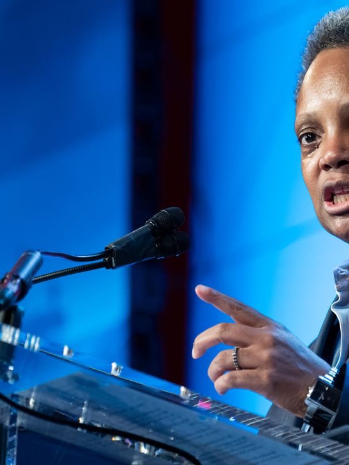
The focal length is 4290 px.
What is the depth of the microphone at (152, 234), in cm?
405.9
